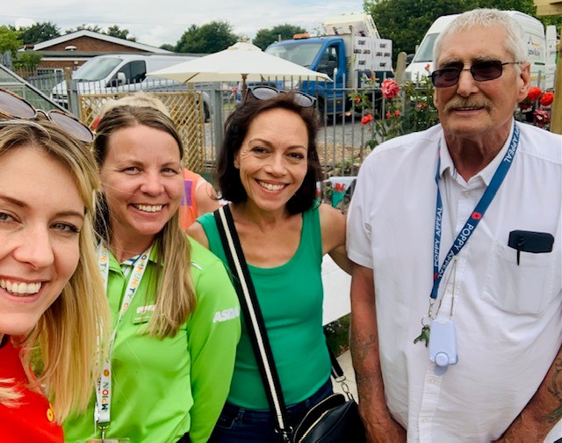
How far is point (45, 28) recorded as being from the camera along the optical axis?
76188mm

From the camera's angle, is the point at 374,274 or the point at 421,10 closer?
the point at 374,274

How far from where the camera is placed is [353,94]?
253 inches

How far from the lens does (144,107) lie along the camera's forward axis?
1914mm

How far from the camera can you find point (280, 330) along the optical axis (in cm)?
203

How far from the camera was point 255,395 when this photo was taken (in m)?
2.01

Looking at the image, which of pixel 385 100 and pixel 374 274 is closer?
pixel 374 274

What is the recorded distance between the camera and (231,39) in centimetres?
7775

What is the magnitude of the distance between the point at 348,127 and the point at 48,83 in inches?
353

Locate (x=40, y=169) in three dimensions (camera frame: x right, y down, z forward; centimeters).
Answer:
(-55, -12, 116)

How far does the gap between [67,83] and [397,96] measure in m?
7.26

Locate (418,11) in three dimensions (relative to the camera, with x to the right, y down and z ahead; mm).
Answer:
(10321, -15729, 38188)

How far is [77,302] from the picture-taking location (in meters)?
1.44

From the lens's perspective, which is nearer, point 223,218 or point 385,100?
point 223,218

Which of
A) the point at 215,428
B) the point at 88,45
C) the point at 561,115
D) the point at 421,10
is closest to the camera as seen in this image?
the point at 215,428

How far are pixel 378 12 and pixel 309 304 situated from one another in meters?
40.8

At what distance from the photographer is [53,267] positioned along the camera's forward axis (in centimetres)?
122

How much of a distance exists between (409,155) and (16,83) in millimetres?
8069

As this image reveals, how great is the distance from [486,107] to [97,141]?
1.41 m

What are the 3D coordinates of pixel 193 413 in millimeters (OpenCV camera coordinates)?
(-319, 701, 1856)

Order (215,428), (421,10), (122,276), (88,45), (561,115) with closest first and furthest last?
1. (122,276)
2. (215,428)
3. (561,115)
4. (421,10)
5. (88,45)

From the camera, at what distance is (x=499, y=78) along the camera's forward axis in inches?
69.3

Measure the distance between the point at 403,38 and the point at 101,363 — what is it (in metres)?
38.2
